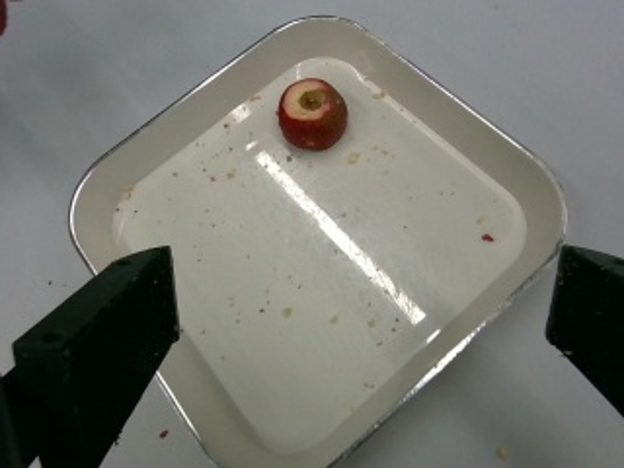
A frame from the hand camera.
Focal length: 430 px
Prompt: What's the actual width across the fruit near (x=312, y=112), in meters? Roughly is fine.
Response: 0.03 meters

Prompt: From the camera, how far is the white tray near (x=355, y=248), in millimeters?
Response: 165 millimeters

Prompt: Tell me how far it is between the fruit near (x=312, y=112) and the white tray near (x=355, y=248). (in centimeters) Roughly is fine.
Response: 6 centimeters

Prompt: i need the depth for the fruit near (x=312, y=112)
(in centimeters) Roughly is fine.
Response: 17 centimeters

